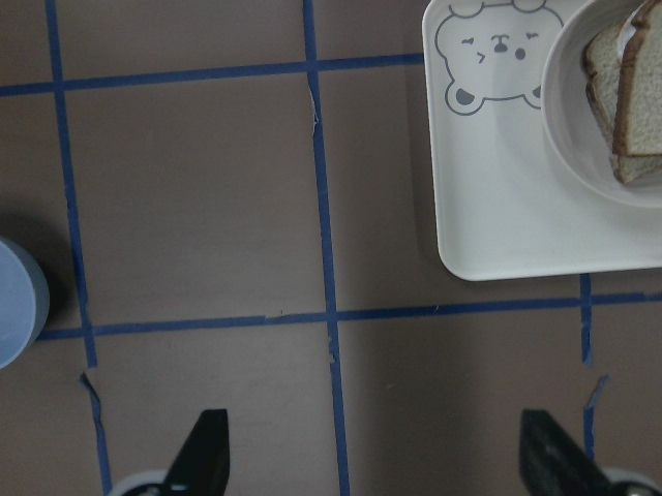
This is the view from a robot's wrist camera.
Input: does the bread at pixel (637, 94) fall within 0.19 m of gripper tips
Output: no
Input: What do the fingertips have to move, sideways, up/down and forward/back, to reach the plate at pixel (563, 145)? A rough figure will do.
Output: 0.20 m right, 0.12 m up and 0.30 m forward to get there.
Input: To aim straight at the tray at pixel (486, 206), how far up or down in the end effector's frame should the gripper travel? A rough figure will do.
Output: Nudge it 0.07 m up.
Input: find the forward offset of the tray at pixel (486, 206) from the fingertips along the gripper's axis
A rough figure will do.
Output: I'd say 0.31 m.
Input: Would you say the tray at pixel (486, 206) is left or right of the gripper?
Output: From what I can see, right.
